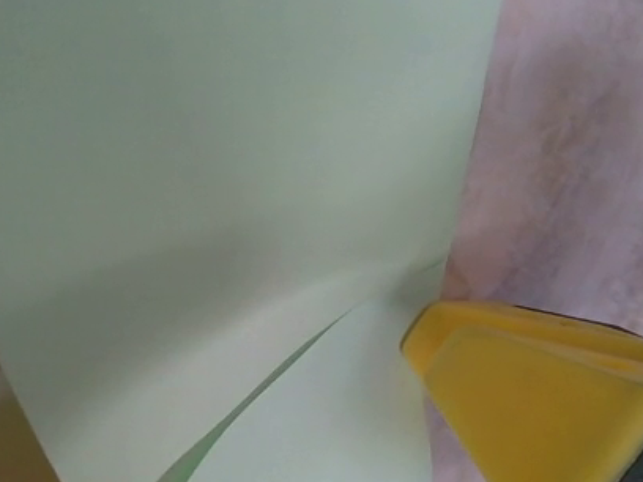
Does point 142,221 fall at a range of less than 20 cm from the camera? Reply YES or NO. YES.
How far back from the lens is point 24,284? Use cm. 7.1 cm.
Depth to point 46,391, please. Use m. 0.078 m.
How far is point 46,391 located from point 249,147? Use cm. 4.2 cm.
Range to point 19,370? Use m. 0.075 m.
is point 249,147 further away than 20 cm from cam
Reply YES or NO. NO.
